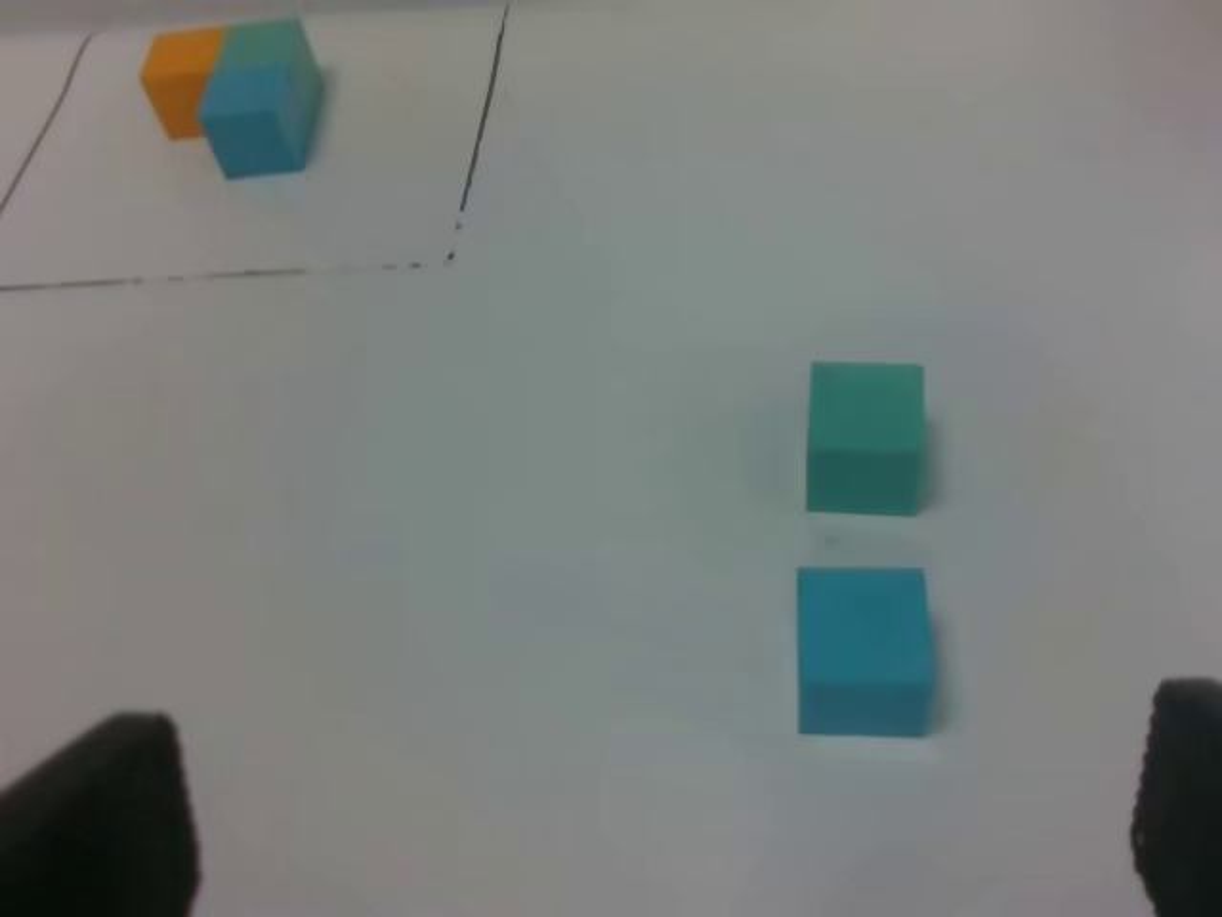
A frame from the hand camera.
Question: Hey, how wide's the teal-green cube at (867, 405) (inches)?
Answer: 1.5 inches wide.

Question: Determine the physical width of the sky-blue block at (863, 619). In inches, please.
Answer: Probably around 1.6 inches.

